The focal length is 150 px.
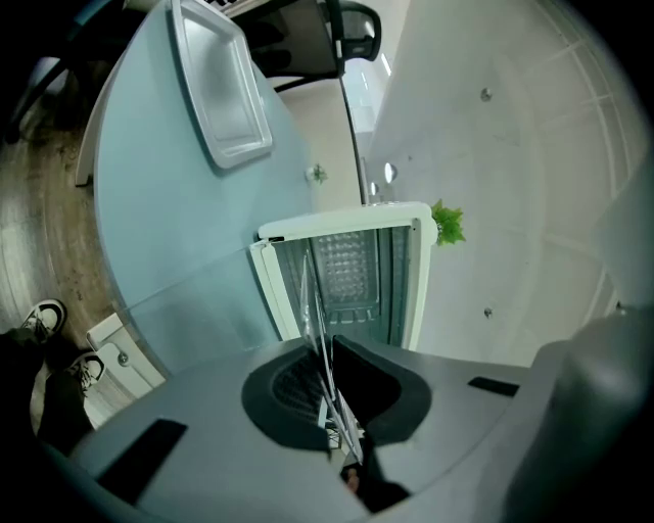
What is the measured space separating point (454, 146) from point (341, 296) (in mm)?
3838

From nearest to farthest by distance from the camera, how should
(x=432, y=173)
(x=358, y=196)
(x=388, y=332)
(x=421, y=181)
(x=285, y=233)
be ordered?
(x=285, y=233) < (x=388, y=332) < (x=358, y=196) < (x=432, y=173) < (x=421, y=181)

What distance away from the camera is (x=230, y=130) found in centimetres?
17.2

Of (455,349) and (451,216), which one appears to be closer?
(451,216)

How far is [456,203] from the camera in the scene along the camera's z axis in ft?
8.834

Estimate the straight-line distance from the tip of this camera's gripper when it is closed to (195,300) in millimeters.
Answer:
142

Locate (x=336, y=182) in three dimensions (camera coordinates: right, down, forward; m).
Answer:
(0.038, -0.394, 0.726)

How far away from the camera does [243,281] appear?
19.9cm

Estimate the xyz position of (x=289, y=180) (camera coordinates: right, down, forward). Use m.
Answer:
(-0.117, -0.238, 0.419)

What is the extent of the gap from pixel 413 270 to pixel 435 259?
4.464 meters

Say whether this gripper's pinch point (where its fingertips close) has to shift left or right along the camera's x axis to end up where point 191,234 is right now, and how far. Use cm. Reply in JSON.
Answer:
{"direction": "left", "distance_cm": 14.7}

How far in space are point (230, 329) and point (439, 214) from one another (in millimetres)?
383

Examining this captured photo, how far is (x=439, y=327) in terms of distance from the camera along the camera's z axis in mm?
3201

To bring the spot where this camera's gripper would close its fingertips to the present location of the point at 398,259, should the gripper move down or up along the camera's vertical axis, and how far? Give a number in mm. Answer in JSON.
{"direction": "up", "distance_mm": 54}

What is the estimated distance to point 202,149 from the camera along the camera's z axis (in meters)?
0.130

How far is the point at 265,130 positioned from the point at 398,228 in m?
0.334

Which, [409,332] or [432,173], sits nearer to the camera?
[409,332]

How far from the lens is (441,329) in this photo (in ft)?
10.253

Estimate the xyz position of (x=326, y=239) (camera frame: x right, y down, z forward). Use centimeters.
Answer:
(-0.8, -6.4, 46.2)

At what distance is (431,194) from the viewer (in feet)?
11.085

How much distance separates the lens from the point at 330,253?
1.567ft

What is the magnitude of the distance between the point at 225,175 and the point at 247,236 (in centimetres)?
9.5

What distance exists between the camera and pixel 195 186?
0.127 meters

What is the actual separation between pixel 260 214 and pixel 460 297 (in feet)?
14.085

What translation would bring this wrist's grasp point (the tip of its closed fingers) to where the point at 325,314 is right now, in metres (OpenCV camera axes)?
(-0.021, 0.132, 0.405)

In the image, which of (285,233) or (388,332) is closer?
(285,233)

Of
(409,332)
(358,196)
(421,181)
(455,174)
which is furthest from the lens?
(421,181)
